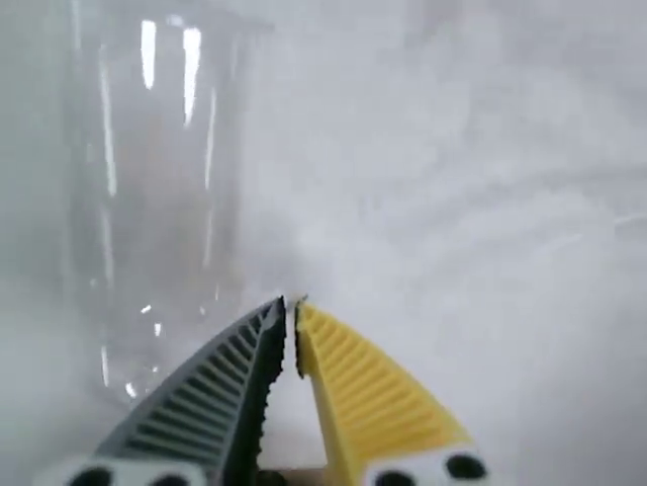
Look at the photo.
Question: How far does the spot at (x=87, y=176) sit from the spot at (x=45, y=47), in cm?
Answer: Approximately 3.7 cm

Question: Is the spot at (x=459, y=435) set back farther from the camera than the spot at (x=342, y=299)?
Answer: No

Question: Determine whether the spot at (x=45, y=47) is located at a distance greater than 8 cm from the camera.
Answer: Yes

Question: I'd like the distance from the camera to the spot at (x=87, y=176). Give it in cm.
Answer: Approximately 14.0 cm

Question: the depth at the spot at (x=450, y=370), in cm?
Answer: Approximately 17.1 cm

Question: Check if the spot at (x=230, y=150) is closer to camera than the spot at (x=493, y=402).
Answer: Yes

